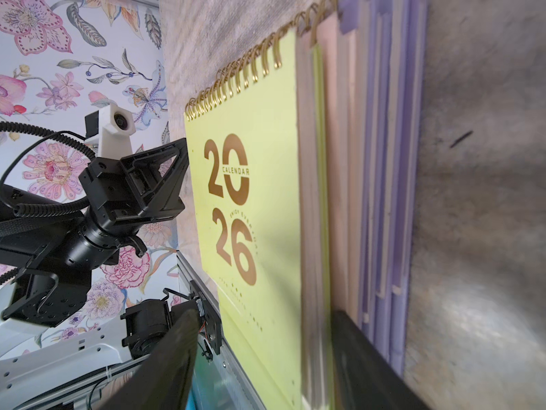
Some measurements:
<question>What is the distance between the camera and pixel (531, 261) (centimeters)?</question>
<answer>9.2 cm</answer>
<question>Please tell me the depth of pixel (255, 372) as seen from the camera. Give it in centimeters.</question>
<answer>13.9 cm</answer>
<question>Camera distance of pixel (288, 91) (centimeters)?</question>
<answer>7.9 cm</answer>
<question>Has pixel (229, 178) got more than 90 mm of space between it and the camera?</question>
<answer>yes</answer>
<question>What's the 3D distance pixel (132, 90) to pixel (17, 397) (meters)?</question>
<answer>0.677 m</answer>
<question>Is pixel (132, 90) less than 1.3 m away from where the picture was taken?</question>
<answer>yes</answer>
